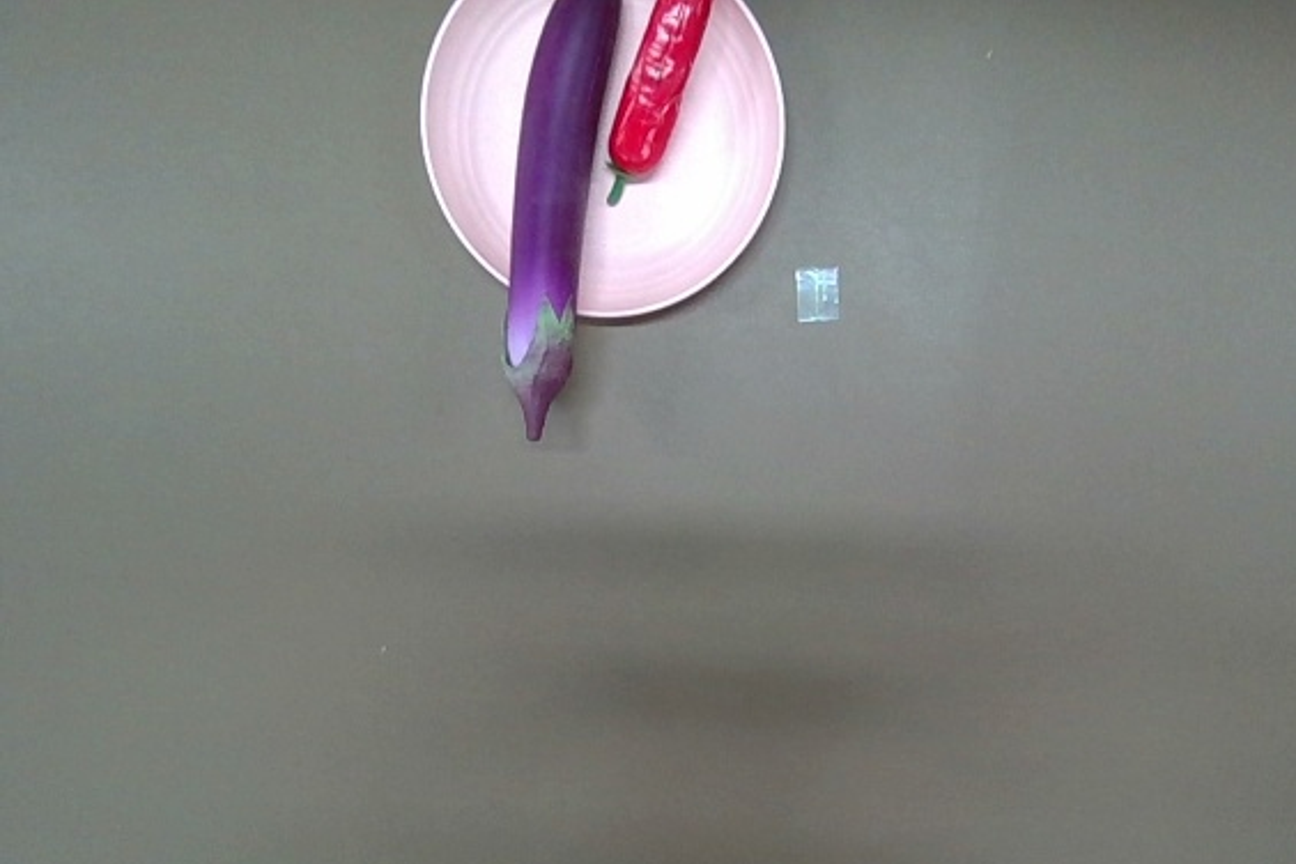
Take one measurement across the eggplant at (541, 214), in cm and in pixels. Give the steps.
True size: about 3.7 cm
Edge pixels: (513, 210), (584, 220)
Size in pixels = sqrt((584 - 513)^2 + (220 - 210)^2) = 72 px
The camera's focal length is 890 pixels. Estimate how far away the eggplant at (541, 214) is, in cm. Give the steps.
Depth = focal length * true size / size in pixels = 890 * 3.7 / 72 = 45.7 cm
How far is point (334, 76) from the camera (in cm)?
49.8
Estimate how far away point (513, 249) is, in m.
0.47
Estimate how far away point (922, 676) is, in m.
0.56
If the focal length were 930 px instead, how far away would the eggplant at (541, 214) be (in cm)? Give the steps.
Depth = focal length * true size / size in pixels = 930 * 3.7 / 72 = 47.8 cm
